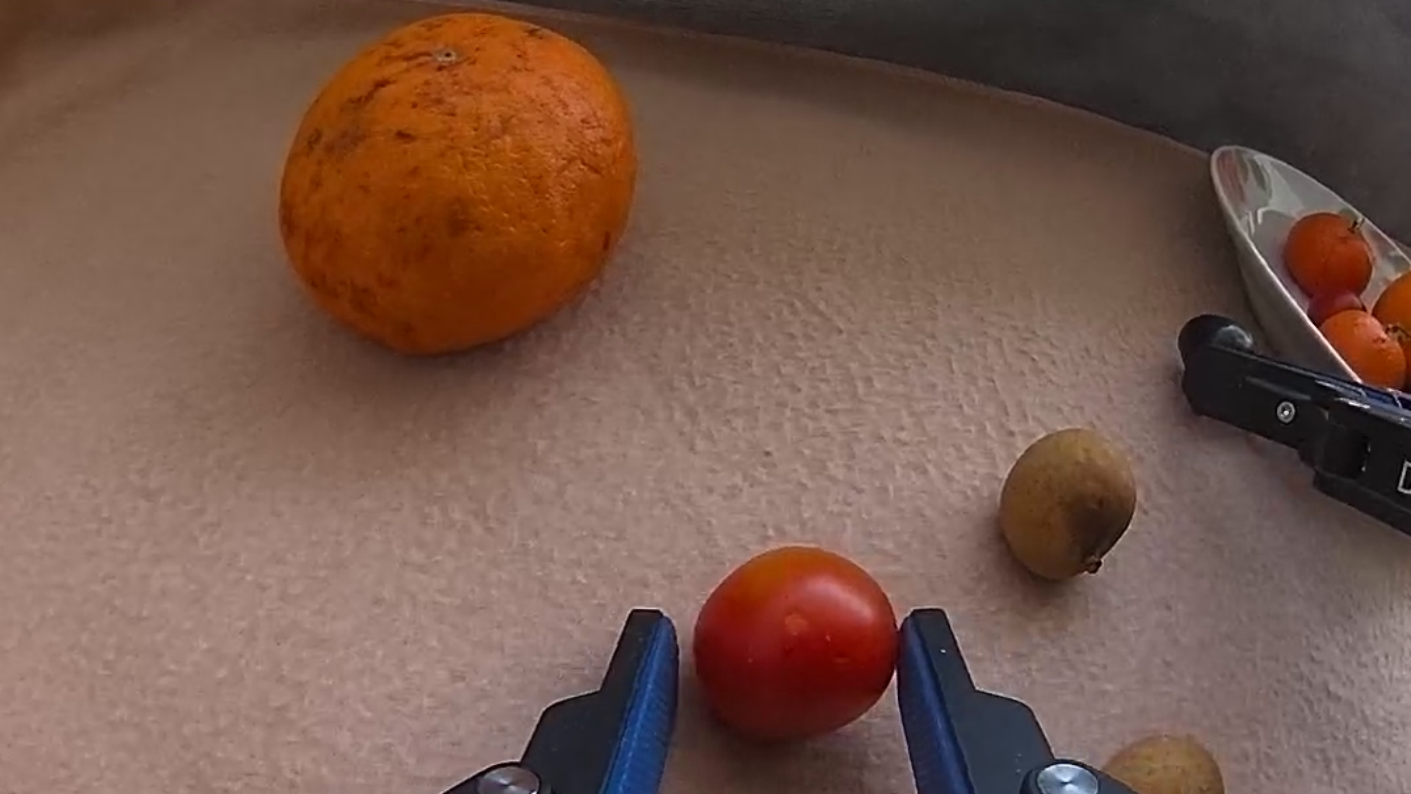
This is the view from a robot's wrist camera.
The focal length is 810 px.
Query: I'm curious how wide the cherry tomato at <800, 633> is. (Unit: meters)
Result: 0.030 m
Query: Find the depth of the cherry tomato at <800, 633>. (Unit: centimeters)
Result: 10.7 cm
